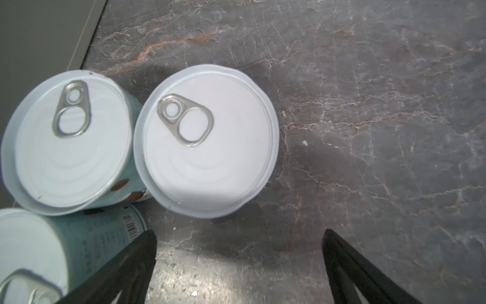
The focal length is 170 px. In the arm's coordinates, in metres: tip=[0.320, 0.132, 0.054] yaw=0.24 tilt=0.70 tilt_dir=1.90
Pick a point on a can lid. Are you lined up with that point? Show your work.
Can lid: pixel (73, 141)
Going straight down, the gripper lands at: (241, 225)
Gap right in the picture ≈ -0.089 m
Gap up in the picture ≈ 0.050 m
Picture right, in the arm's axes = (cos(yaw), sin(yaw)) = (cos(0.24), sin(0.24)) = (0.971, 0.238)
Picture up, in the arm's axes = (-sin(yaw), cos(yaw)) = (-0.238, 0.971)
Move = gap right × picture right + gap up × picture up = -0.089 × (0.971, 0.238) + 0.050 × (-0.238, 0.971) = (-0.098, 0.027) m
Target = tip + move = (0.320, 0.132) + (-0.098, 0.027) = (0.222, 0.159) m
Length of the move = √((-0.098)² + 0.027²) = 0.102 m
Lined up (within 0.02 m)? 0.102 ≥ 0.02, so no
